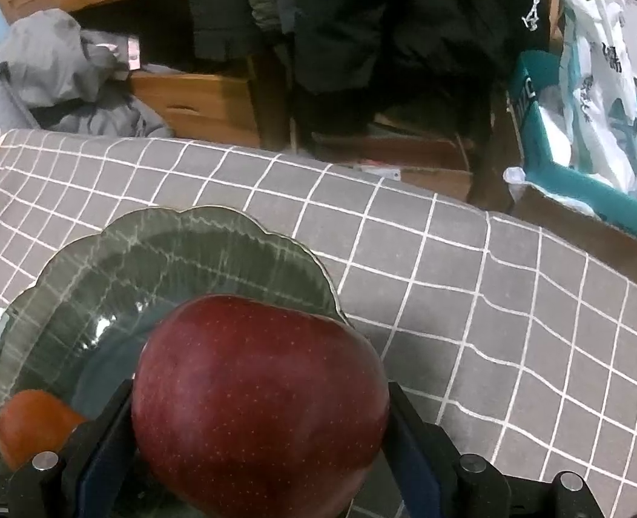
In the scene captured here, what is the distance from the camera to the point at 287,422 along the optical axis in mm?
74

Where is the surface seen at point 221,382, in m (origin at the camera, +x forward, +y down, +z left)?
(0.076, 0.027, 0.021)

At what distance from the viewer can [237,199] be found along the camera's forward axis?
0.856ft

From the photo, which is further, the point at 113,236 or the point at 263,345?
the point at 113,236

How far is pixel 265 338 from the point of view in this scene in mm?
84

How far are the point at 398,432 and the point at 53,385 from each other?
241mm

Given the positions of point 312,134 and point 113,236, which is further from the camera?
point 312,134

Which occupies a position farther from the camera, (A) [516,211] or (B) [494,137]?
(B) [494,137]

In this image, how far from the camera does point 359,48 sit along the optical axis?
15.79 inches

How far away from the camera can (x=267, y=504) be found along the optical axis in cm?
7.2

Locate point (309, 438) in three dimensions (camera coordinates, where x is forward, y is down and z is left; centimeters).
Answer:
(7.5, 3.9, 0.1)

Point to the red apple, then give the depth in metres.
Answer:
[261,415], 0.074 metres

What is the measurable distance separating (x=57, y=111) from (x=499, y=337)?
2.658 feet

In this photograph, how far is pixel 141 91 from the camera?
738 mm

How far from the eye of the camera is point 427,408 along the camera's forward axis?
0.561ft

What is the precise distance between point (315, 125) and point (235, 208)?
506 mm

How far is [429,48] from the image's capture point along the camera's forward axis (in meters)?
0.439

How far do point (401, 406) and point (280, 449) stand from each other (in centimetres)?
4.0
